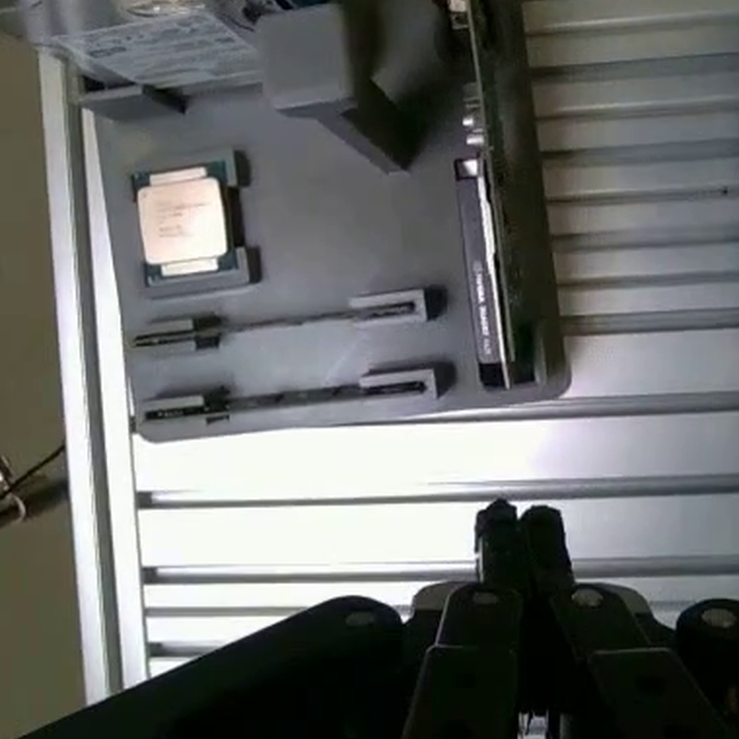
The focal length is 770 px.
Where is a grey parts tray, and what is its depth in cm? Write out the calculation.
Location: (339, 228)
Edges: (112, 235), (540, 180)
Apparent span = √((540 − 112)² + (235 − 180)²) = 432 px
Actual span ≈ 21.2 cm
Distance from the camera = focal length × actual span ÷ apparent span = 770 × 21.2 ÷ 432 = 37.8 cm
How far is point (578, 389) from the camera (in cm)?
36.5
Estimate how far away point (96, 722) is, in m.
0.078
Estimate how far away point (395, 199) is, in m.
0.360
